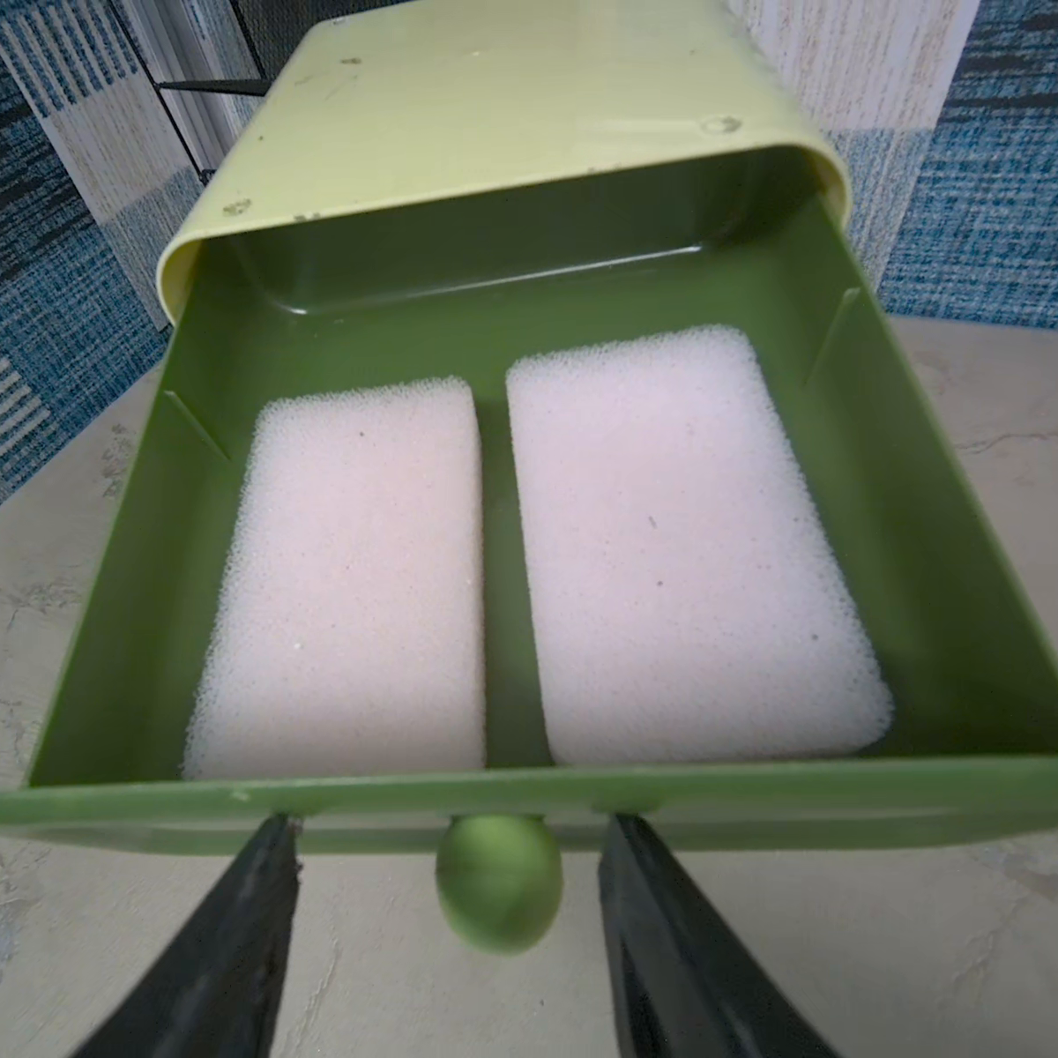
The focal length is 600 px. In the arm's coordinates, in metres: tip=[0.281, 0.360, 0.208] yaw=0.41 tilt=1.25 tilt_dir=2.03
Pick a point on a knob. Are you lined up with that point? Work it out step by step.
Knob: pixel (498, 884)
Where the gripper would land if it went straight down: (462, 878)
Gap right in the image ≈ 0.006 m
Gap up in the image ≈ -0.001 m
Image right, in the arm's axes = (cos(yaw), sin(yaw)) = (cos(0.41), sin(0.41)) = (0.917, 0.399)
Image up, in the arm's axes = (-sin(yaw), cos(yaw)) = (-0.399, 0.917)
Move = gap right · image right + gap up · image up = 0.006 · (0.917, 0.399) + (-0.001) · (-0.399, 0.917) = (0.006, 0.001) m
Target = tip + move = (0.281, 0.360) + (0.006, 0.001) = (0.287, 0.361) m
Length of the move = √(0.006² + 0.001²) = 0.006 m
Lined up (within 0.02 m)? 0.006 < 0.02, so yes
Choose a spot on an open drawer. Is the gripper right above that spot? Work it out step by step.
Open drawer: pixel (130, 587)
Where the gripper would land if it went straight down: (462, 878)
Gap right in the image ≈ -0.087 m
Gap up in the image ≈ 0.067 m
Image right, in the arm's axes = (cos(yaw), sin(yaw)) = (cos(0.41), sin(0.41)) = (0.917, 0.399)
Image up, in the arm's axes = (-sin(yaw), cos(yaw)) = (-0.399, 0.917)
Move = gap right · image right + gap up · image up = -0.087 · (0.917, 0.399) + 0.067 · (-0.399, 0.917) = (-0.107, 0.027) m
Target = tip + move = (0.281, 0.360) + (-0.107, 0.027) = (0.174, 0.387) m
Length of the move = √((-0.107)² + 0.027²) = 0.110 m
Lined up (within 0.02 m)? 0.110 ≥ 0.02, so no
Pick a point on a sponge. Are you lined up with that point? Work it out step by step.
Sponge: pixel (349, 587)
Where the gripper would land if it went straight down: (462, 878)
Gap right in the image ≈ -0.032 m
Gap up in the image ≈ 0.072 m
Image right, in the arm's axes = (cos(yaw), sin(yaw)) = (cos(0.41), sin(0.41)) = (0.917, 0.399)
Image up, in the arm's axes = (-sin(yaw), cos(yaw)) = (-0.399, 0.917)
Move = gap right · image right + gap up · image up = -0.032 · (0.917, 0.399) + 0.072 · (-0.399, 0.917) = (-0.058, 0.053) m
Target = tip + move = (0.281, 0.360) + (-0.058, 0.053) = (0.223, 0.413) m
Length of the move = √((-0.058)² + 0.053²) = 0.079 m
Lined up (within 0.02 m)? 0.079 ≥ 0.02, so no
